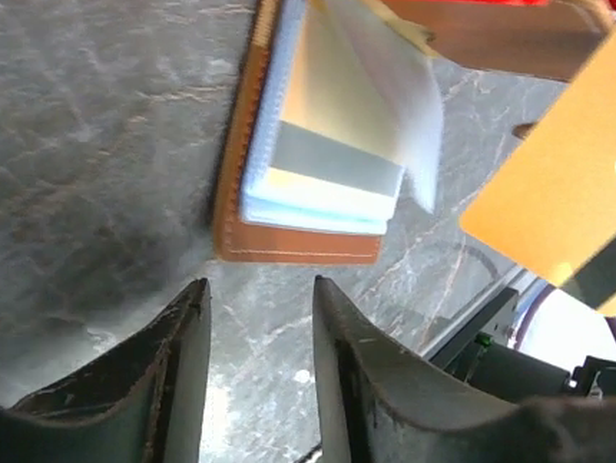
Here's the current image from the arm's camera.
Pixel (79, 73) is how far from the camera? 11.0 cm, roughly.
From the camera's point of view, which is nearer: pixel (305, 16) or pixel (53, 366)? The closer one is pixel (53, 366).
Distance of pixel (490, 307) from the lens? Around 42.7 cm.
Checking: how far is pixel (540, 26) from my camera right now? It's roughly 14.9 cm from the lens.
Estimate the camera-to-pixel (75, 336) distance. Maybe 12.8 cm.
